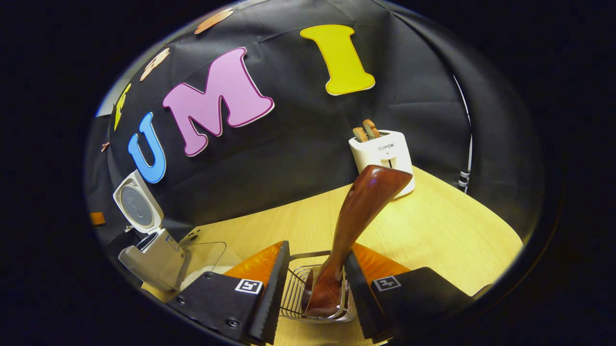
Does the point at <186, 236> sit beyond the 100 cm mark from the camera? no
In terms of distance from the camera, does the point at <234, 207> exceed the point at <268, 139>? yes
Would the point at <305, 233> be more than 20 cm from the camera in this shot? yes
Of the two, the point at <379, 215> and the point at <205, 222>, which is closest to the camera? the point at <379, 215>
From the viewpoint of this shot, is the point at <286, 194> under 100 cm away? yes
